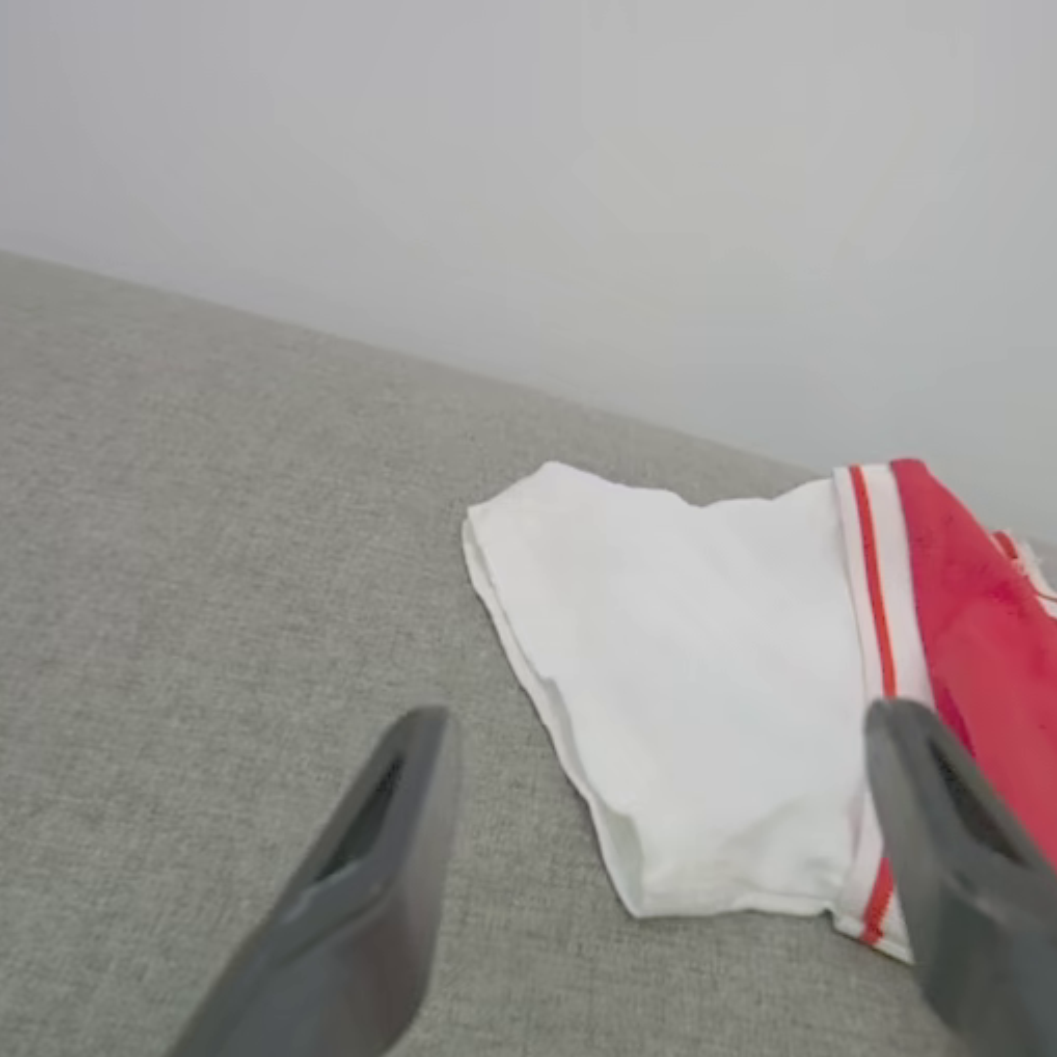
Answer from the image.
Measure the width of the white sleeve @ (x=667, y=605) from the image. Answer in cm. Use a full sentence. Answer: The breadth of the white sleeve @ (x=667, y=605) is about 8.5 centimeters.
